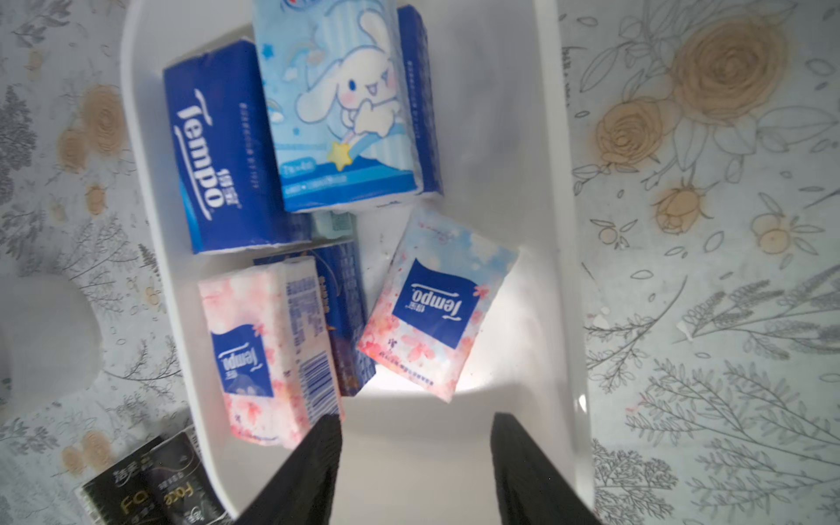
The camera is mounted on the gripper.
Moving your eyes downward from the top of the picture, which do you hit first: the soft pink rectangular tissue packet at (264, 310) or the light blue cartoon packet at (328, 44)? the light blue cartoon packet
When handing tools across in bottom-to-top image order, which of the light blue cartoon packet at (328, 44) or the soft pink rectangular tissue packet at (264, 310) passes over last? the light blue cartoon packet
